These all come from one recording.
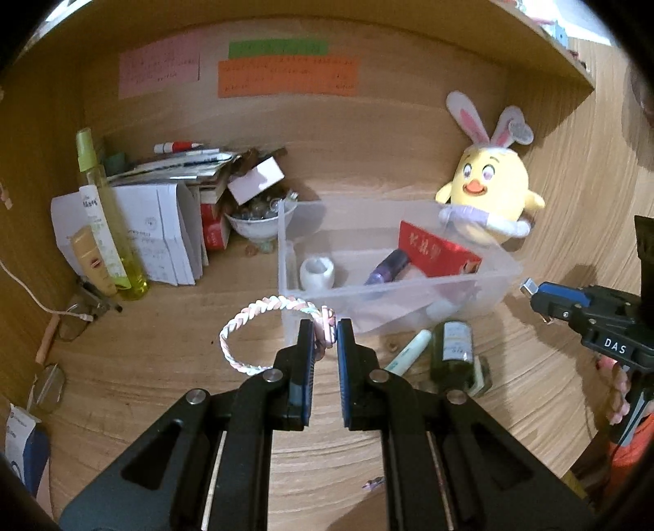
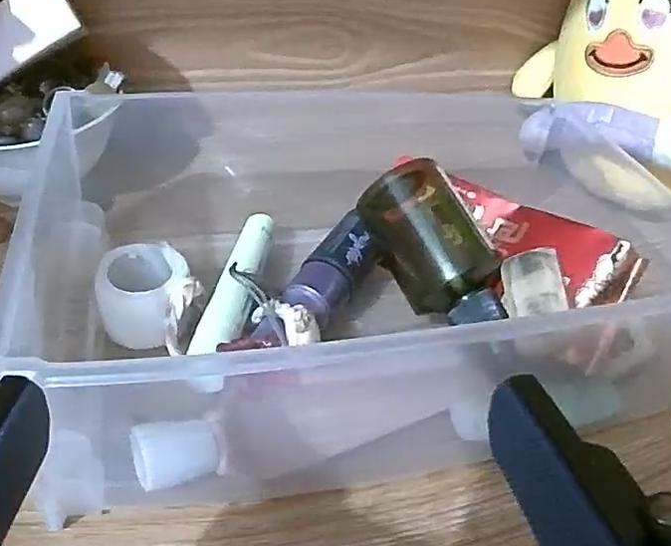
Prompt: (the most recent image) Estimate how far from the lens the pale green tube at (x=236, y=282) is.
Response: 24.0 cm

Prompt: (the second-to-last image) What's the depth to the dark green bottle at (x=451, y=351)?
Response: 18.5 cm

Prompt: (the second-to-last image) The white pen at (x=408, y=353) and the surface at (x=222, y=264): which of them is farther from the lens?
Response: The surface at (x=222, y=264)

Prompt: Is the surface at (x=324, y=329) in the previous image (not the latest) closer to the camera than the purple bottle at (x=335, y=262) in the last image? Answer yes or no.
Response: Yes

